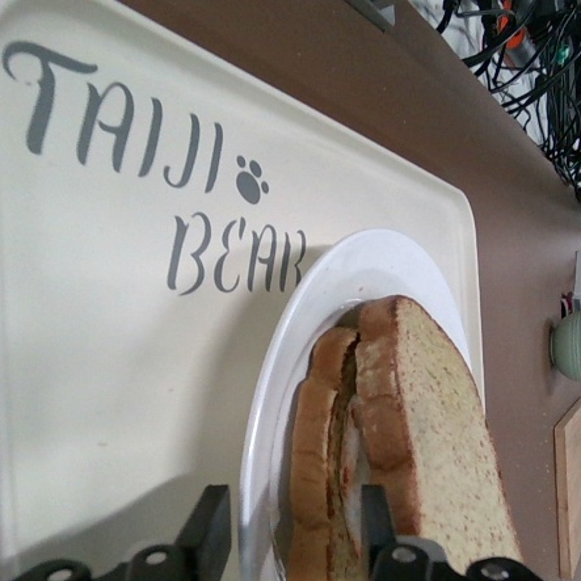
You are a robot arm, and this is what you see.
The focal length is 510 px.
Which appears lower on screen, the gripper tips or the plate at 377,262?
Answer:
The gripper tips are lower in the camera image.
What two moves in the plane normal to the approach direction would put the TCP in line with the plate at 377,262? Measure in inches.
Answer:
I'd say 1.3 inches right and 3.2 inches up.
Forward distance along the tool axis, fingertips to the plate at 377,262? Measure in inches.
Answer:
Approx. 3.2 inches.
